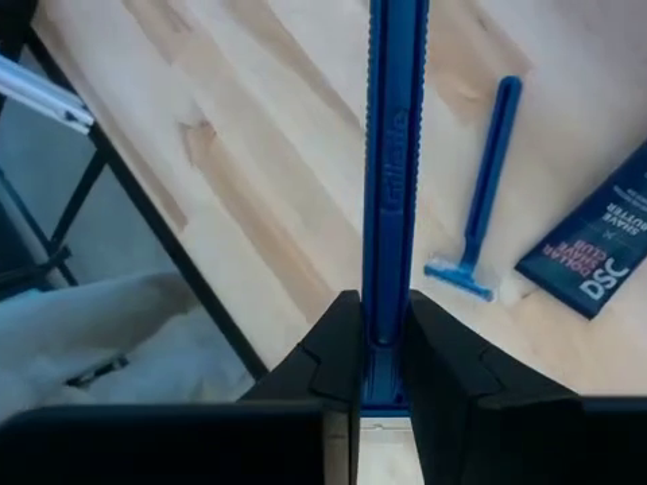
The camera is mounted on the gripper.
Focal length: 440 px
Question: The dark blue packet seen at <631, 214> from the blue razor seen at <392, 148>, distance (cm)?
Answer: About 16.1cm

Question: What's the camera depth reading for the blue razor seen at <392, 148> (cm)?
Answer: About 7.6cm

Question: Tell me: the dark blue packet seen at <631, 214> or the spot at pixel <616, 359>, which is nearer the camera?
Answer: The dark blue packet seen at <631, 214>

